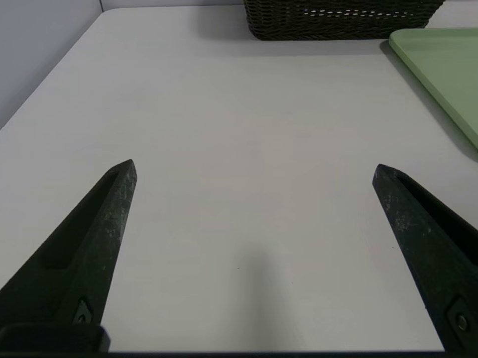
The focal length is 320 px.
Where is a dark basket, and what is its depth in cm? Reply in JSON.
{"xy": [281, 19], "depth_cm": 40.9}
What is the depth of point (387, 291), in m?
0.184
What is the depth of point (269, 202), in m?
0.234
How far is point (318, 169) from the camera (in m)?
0.258
